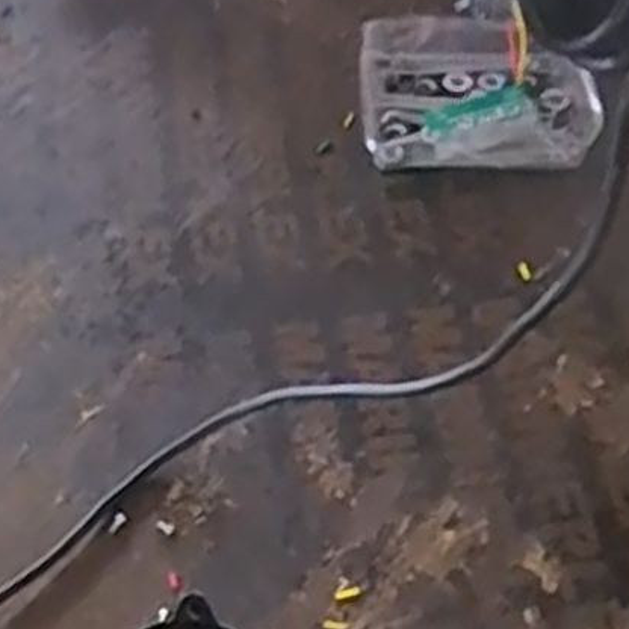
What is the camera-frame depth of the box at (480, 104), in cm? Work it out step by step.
Opposite edges: (358, 94), (599, 93)
Actual span across the line of sight ≈ 18.9 cm
Span in the image = √((599 − 358)² + (94 − 93)²) = 241 px
Focal length ≈ 1140 px
Depth = focal length × actual span / span in the image = 1140 × 18.9 / 241 = 89.4 cm
